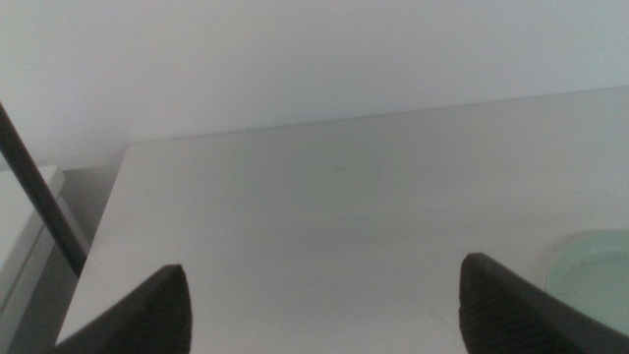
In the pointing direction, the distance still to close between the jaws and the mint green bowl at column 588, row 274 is 253 millimetres.
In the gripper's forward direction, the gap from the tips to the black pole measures 270 millimetres.
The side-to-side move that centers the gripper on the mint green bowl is 249 millimetres right.
